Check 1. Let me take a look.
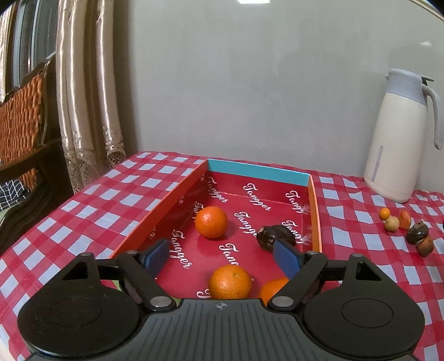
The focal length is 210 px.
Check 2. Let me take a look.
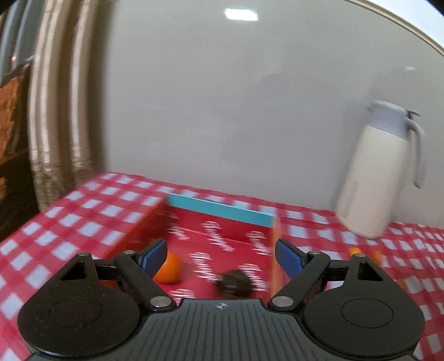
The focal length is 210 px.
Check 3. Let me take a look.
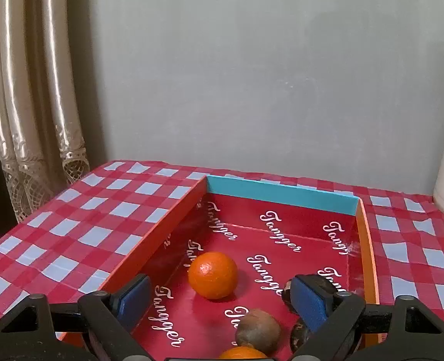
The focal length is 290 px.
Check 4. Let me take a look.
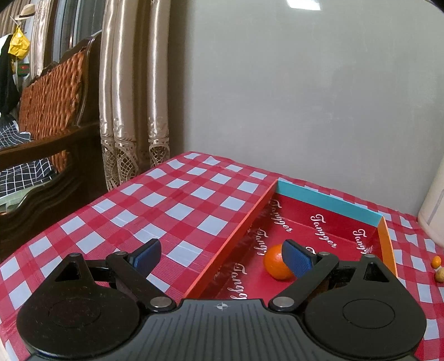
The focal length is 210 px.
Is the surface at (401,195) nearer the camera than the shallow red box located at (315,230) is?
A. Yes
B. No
B. No
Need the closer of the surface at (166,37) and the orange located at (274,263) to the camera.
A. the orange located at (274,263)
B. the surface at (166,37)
A. the orange located at (274,263)
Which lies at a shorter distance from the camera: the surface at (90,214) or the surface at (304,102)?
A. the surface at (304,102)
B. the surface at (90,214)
B. the surface at (90,214)
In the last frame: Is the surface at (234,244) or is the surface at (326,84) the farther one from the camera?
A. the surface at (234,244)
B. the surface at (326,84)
B. the surface at (326,84)
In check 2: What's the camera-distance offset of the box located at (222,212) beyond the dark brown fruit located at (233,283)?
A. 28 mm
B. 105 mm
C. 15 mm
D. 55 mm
B. 105 mm
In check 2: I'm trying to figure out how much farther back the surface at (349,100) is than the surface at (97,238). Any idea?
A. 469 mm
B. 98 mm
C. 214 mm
B. 98 mm
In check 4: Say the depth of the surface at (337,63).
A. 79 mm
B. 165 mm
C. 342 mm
C. 342 mm
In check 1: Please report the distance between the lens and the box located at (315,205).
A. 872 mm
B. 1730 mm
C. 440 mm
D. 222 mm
D. 222 mm
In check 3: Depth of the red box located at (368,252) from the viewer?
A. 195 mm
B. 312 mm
A. 195 mm
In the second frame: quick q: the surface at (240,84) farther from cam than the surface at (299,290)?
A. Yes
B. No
A. Yes
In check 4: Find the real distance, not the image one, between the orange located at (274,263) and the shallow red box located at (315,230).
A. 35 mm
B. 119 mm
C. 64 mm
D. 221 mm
B. 119 mm
